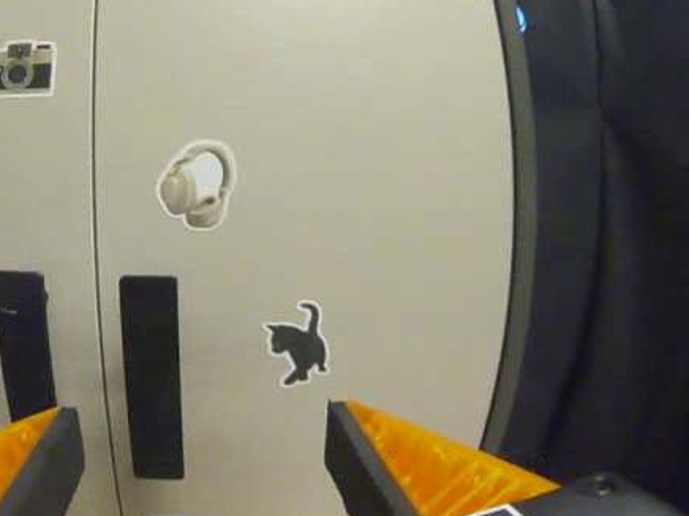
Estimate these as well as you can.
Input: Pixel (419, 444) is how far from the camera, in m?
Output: Roughly 0.132 m.
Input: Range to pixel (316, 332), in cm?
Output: Somewhere near 30.5 cm.
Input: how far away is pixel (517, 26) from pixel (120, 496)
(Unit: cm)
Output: 45.9 cm
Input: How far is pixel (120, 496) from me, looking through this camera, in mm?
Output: Depth: 304 mm.
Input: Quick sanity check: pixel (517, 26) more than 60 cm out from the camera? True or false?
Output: false
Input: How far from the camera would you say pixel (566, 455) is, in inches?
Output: I'd say 40.4 in.
